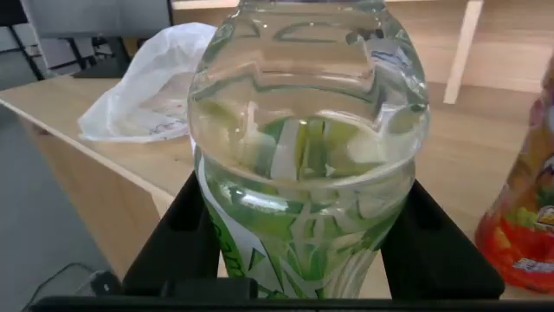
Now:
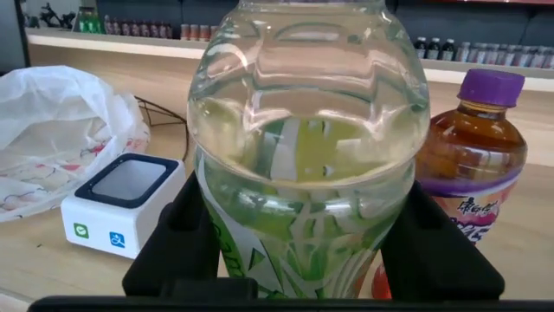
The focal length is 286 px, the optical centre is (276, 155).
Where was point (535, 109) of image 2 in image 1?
out of view
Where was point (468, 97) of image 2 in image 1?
out of view
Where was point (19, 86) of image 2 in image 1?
[165, 43]
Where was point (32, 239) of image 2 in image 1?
[172, 155]
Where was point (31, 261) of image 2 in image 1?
[171, 169]
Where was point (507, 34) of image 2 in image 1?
out of view
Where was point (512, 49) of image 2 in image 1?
out of view
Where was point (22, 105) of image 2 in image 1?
[167, 58]
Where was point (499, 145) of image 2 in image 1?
out of view
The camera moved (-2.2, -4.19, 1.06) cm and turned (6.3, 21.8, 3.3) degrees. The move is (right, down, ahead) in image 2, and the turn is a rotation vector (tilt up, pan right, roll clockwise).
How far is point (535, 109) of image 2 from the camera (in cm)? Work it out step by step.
In image 1: out of view, so can't triangulate
Depth by eye ≈ 49.4 cm
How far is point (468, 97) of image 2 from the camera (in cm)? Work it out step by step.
In image 1: out of view, so can't triangulate
Depth by eye ≈ 17.9 cm
